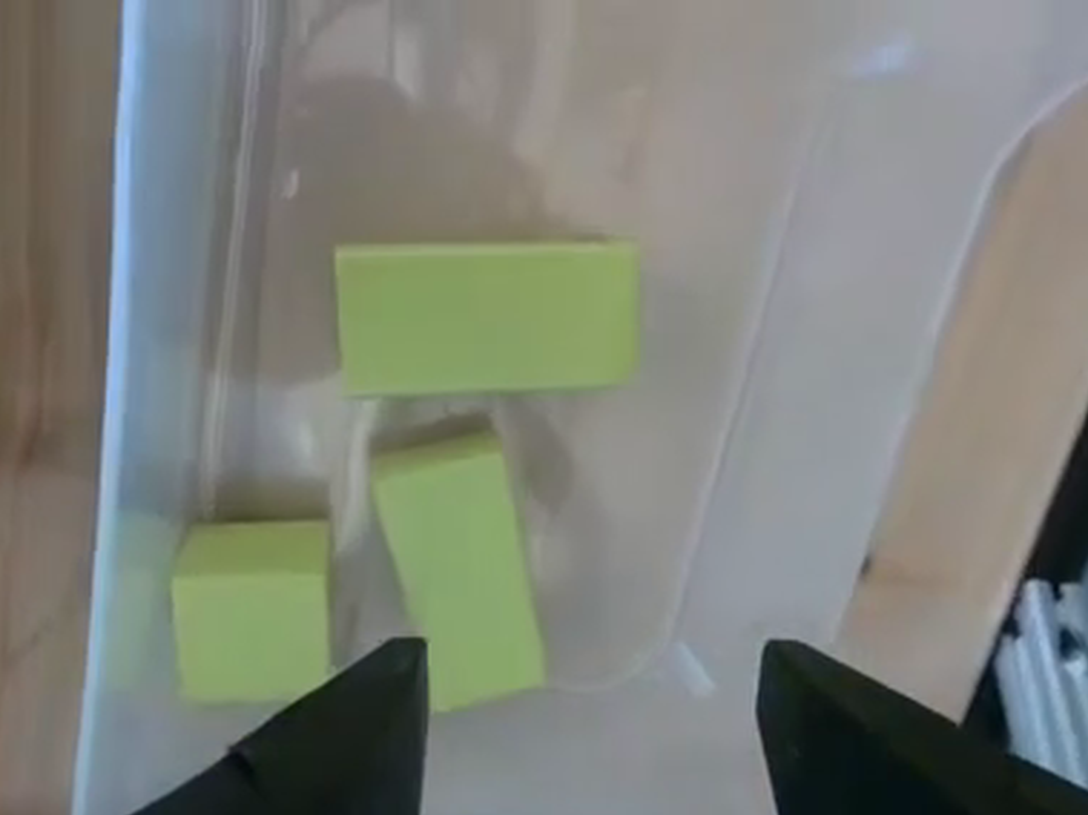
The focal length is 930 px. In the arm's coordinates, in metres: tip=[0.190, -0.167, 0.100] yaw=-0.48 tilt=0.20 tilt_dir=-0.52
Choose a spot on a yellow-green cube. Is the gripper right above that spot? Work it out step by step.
Yellow-green cube: at (440, 483)
Going straight down, the gripper lands at: (482, 458)
Offset right in the image ≈ -0.008 m
Offset up in the image ≈ -0.006 m
Image right, in the arm's axes = (cos(yaw), sin(yaw)) = (cos(-0.48), sin(-0.48)) = (0.887, -0.462)
Image up, in the arm's axes = (-sin(yaw), cos(yaw)) = (0.462, 0.887)
Move = offset right × image right + offset up × image up = -0.008 × (0.887, -0.462) + (-0.006) × (0.462, 0.887) = (-0.010, -0.002) m
New position = tip + move = (0.190, -0.167) + (-0.010, -0.002) = (0.180, -0.169) m
Length of the move = √((-0.010)² + (-0.002)²) = 0.010 m
Lined up (within 0.02 m)? 0.010 < 0.02, so yes
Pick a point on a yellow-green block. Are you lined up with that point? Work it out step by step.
Yellow-green block: at (472, 317)
Going straight down, the gripper lands at: (482, 458)
Offset right in the image ≈ -0.002 m
Offset up in the image ≈ 0.030 m
Image right, in the arm's axes = (cos(yaw), sin(yaw)) = (cos(-0.48), sin(-0.48)) = (0.887, -0.462)
Image up, in the arm's axes = (-sin(yaw), cos(yaw)) = (0.462, 0.887)
Move = offset right × image right + offset up × image up = -0.002 × (0.887, -0.462) + 0.030 × (0.462, 0.887) = (0.012, 0.028) m
New position = tip + move = (0.190, -0.167) + (0.012, 0.028) = (0.202, -0.139) m
Length of the move = √(0.012² + 0.028²) = 0.030 m
Lined up (within 0.02 m)? 0.030 ≥ 0.02, so no
